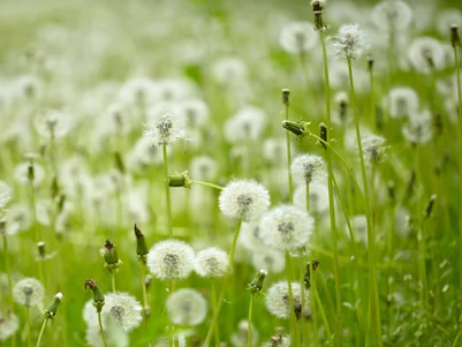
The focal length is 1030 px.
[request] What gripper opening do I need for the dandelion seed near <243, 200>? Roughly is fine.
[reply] 4cm or so.
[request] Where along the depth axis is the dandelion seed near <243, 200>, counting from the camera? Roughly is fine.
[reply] It's 86cm away.
